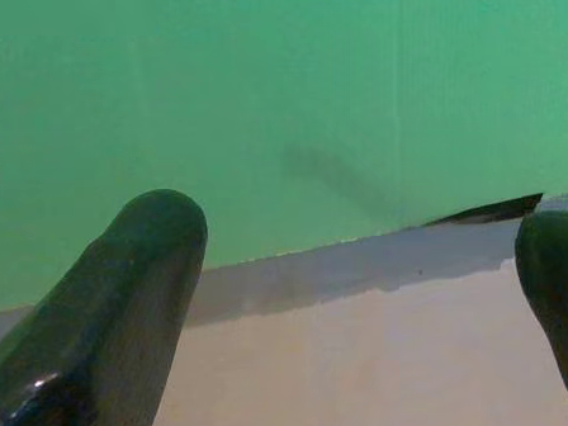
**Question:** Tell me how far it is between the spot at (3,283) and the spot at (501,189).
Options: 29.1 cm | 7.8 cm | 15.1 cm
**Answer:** 29.1 cm

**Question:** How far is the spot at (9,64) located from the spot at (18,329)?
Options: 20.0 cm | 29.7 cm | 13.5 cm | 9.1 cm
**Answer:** 20.0 cm

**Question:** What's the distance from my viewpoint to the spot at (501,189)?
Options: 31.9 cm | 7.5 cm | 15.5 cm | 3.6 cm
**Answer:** 31.9 cm

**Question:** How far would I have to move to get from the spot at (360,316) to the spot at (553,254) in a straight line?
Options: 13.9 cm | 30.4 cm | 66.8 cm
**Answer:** 30.4 cm

